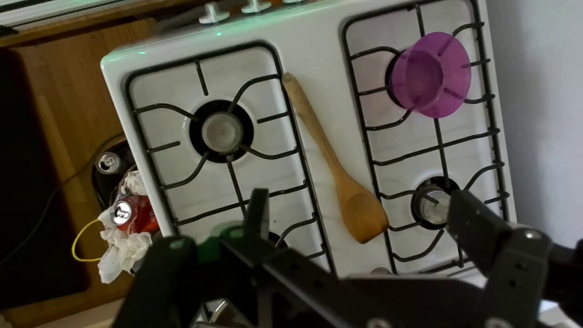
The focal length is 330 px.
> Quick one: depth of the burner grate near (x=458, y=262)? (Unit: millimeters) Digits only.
610
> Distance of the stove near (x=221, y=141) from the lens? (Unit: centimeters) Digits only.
52.5
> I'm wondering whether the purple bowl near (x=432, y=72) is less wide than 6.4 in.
Yes.
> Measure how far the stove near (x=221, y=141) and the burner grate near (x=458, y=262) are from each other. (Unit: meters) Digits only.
0.474
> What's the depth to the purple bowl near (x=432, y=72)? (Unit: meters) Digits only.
0.532
